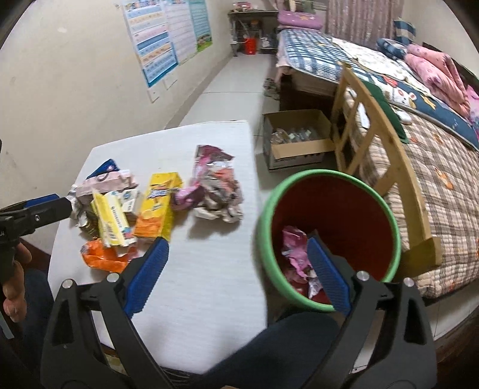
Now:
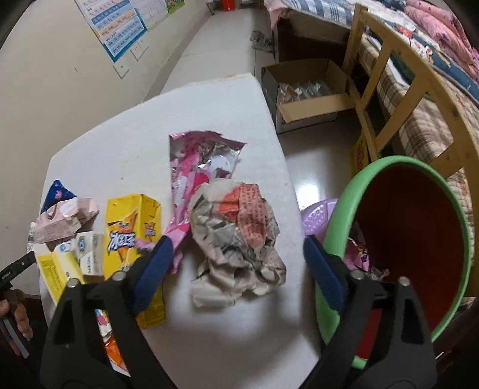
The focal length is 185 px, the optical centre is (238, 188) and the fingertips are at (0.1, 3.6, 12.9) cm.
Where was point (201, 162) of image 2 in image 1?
[210, 162]
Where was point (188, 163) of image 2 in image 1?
[204, 160]
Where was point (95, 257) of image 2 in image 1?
[135, 202]
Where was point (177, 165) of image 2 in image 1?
[198, 160]
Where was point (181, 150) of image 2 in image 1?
[202, 153]
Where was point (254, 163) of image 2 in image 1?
[237, 168]
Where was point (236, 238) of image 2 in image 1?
[219, 185]
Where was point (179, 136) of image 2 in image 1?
[202, 146]
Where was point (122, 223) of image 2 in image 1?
[160, 185]
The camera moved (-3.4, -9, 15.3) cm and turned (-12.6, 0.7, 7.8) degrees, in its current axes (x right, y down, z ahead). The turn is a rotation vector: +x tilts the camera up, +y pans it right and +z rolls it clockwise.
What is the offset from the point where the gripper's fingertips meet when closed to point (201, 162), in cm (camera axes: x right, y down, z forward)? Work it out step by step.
In image 1: (210, 162)
Lens distortion: small
Corrected for the turn = (210, 162) rotated by (12.6, -0.7, -7.8) degrees = (200, 123)
Parallax in y = 123 - 162 = -39 px
Pixels from centre = 123 - 188 = -65 px
Depth = (focal length * move down - pixels from centre * move ahead) / parallax = (185 * (-9) - (-65) * 15.3) / (-39) = (-1665 - (-994.5)) / (-39) = -670.5 / (-39) = 17.2 cm
Right of the camera = (x - centre x) * depth / focal length = (201 - 238) * 17.2 / 185 = -3.4 cm
Down from the camera = (y - centre y) * depth / focal length = (162 - 188) * 17.2 / 185 = -2.4 cm
Offset = (right, down, depth) - fingertips = (-3.4, -2.4, 17.2) - (0.1, 3.6, 12.9) = (-3.5, -6.0, 4.3) cm
Between the fingers? no
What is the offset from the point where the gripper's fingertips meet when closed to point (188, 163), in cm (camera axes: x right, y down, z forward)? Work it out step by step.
In image 1: (204, 160)
Lens distortion: small
Corrected for the turn = (204, 160) rotated by (12.6, -0.7, -7.8) degrees = (193, 122)
Parallax in y = 122 - 163 = -41 px
Pixels from centre = 122 - 188 = -66 px
Depth = (focal length * move down - pixels from centre * move ahead) / parallax = (185 * (-9) - (-66) * 15.3) / (-41) = (-1665 - (-1009.8)) / (-41) = -655.2 / (-41) = 16.0 cm
Right of the camera = (x - centre x) * depth / focal length = (188 - 238) * 16.0 / 185 = -4.3 cm
Down from the camera = (y - centre y) * depth / focal length = (163 - 188) * 16.0 / 185 = -2.2 cm
Offset = (right, down, depth) - fingertips = (-4.3, -2.2, 16.0) - (0.1, 3.6, 12.9) = (-4.4, -5.8, 3.1) cm
Between the fingers? no
